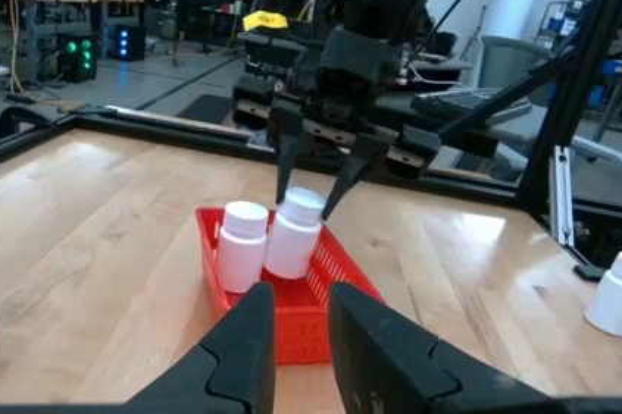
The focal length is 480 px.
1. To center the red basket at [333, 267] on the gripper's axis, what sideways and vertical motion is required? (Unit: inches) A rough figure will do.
2 in right, 5 in down
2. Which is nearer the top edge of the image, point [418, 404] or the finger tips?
the finger tips
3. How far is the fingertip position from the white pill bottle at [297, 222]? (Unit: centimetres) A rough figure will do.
27 cm
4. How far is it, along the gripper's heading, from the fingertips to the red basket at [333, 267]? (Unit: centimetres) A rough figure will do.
25 cm
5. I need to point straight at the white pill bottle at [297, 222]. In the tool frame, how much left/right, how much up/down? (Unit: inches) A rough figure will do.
1 in right, 3 in down
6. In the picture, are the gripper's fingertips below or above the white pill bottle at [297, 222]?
below
